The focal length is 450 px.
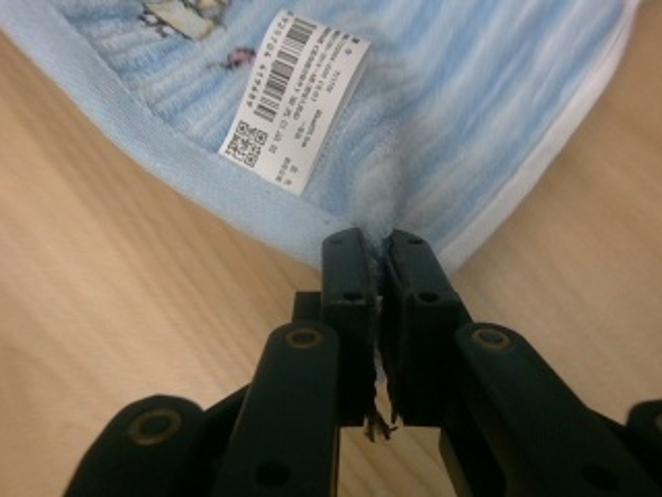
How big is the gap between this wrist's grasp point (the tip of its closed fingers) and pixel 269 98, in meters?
0.054

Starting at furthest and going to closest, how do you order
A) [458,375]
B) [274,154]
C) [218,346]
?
1. [218,346]
2. [274,154]
3. [458,375]

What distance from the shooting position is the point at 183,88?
133 millimetres

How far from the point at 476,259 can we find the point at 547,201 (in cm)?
3.3

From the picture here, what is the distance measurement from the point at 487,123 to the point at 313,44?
5.9 cm

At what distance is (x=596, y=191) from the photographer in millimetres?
156

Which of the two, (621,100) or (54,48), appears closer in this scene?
(54,48)

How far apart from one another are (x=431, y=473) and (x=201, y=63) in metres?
0.145

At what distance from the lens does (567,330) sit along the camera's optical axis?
14.9cm

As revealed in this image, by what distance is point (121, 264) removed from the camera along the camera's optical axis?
0.144m

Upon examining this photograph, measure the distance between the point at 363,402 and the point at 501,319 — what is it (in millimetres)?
87

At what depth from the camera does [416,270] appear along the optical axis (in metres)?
0.087

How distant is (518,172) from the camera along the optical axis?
0.451 feet

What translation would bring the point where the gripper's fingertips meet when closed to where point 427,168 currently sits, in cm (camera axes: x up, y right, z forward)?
(3.1, 2.2, 2.4)

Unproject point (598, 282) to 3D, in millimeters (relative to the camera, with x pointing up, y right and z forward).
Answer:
(-12, 90, 152)

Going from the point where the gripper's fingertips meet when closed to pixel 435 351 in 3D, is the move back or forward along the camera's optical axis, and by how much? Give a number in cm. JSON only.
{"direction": "back", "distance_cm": 3.5}

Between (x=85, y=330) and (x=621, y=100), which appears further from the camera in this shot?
(x=621, y=100)

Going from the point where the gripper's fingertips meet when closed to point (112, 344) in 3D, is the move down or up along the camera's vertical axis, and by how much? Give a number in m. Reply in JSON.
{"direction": "down", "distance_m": 0.024}

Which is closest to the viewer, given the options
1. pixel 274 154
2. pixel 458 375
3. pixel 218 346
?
pixel 458 375

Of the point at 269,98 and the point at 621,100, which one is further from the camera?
the point at 621,100

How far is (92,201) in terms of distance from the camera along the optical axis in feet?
0.480

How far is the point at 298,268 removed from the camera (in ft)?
0.482

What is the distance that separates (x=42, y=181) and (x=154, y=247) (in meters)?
0.044

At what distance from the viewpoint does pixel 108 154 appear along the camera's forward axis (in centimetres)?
14.9

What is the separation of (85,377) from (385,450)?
96 millimetres

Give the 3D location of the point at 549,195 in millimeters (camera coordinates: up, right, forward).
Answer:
(18, 75, 155)

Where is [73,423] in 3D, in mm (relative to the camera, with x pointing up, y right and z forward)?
(-54, -79, 137)
